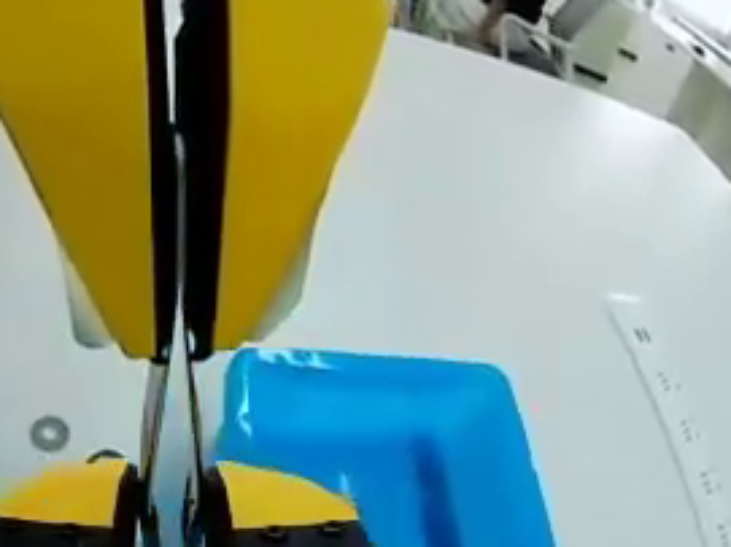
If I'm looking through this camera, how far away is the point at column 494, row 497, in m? 0.224 metres.
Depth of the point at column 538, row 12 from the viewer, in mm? 1982 millimetres.
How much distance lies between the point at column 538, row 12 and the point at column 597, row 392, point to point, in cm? 201.5 centimetres.
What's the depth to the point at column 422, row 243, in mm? 378 millimetres.
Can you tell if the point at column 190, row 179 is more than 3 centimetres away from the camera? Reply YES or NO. YES.
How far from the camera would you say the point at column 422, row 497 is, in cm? 24.5 centimetres.
